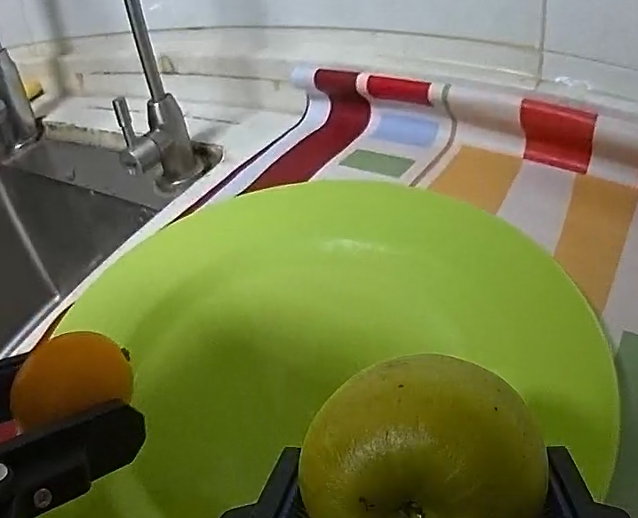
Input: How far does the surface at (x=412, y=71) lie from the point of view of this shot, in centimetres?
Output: Depth: 31cm.
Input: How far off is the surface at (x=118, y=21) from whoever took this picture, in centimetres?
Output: 47cm.
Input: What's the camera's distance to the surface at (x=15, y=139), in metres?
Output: It's roughly 0.51m from the lens.
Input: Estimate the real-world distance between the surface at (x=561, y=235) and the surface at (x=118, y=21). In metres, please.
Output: Roughly 0.44m.
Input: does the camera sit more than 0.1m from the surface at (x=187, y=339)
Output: Yes.
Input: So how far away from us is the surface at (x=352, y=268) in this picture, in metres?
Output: Around 0.23m.
